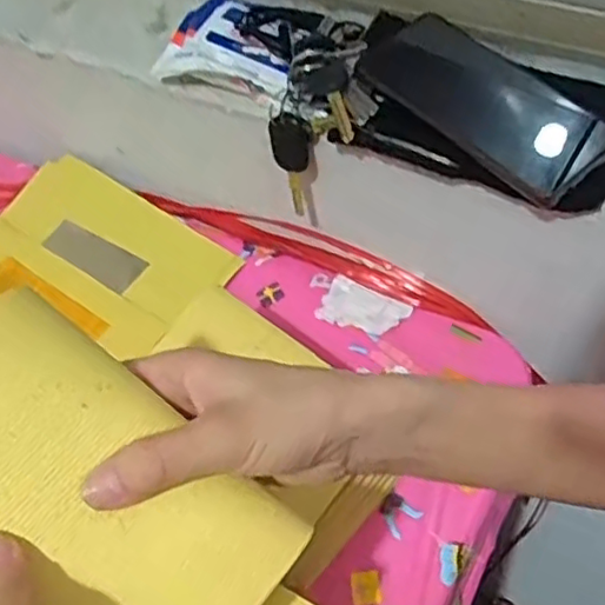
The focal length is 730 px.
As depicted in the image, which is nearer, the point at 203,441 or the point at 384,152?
the point at 203,441

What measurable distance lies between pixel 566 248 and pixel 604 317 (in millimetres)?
63

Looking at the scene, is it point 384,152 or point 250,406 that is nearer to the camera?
point 250,406

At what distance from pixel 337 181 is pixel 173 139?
159mm

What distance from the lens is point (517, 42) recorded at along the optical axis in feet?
1.681

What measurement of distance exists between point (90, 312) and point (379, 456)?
0.363 metres

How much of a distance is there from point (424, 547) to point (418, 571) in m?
0.015

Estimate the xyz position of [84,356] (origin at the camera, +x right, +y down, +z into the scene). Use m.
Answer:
(-0.091, 0.022, 0.305)

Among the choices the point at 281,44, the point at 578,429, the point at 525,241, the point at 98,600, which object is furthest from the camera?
the point at 281,44

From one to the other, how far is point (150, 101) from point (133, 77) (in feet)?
0.073

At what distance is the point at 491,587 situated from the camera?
0.963 meters

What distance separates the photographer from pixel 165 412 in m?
0.311

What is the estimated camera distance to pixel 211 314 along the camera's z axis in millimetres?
496

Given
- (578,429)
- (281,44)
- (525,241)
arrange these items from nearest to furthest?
1. (578,429)
2. (525,241)
3. (281,44)

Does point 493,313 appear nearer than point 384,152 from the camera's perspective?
No

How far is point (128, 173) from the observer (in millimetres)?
688

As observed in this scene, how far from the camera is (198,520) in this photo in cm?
29.1

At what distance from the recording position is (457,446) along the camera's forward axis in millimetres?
326

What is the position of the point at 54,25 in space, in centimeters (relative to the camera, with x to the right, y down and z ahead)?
(-21.7, -24.3, 65.2)

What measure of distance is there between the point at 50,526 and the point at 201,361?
0.293ft

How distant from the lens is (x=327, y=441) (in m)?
0.298

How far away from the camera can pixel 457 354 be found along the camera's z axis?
555 mm

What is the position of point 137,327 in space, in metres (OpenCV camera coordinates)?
(-0.133, 0.020, 0.590)
